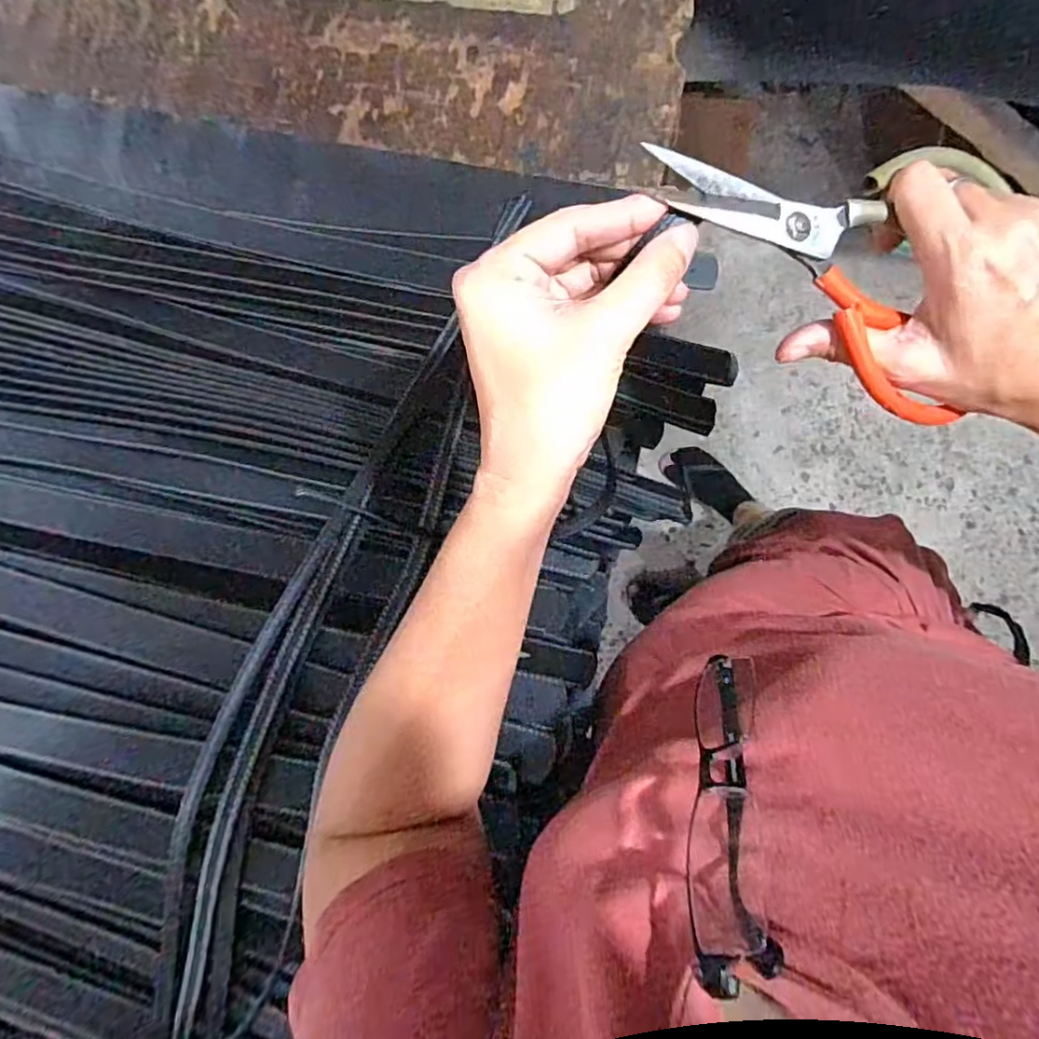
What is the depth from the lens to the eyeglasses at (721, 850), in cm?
25.5
